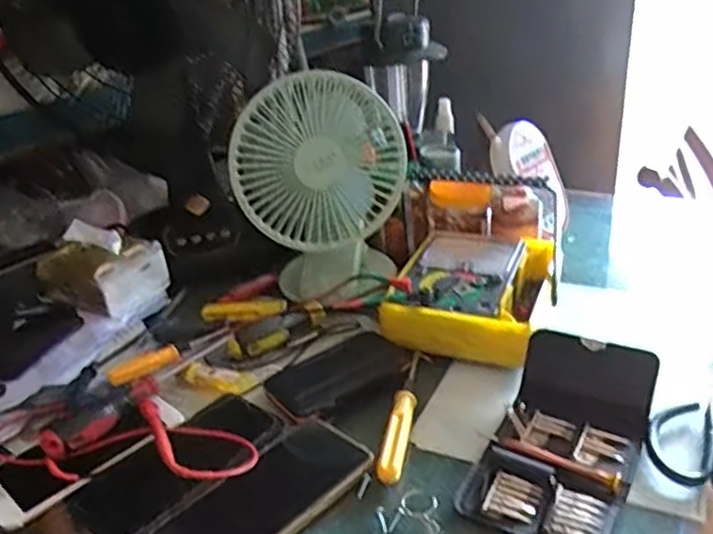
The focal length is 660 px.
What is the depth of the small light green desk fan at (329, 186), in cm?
67.2
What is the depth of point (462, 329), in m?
0.654
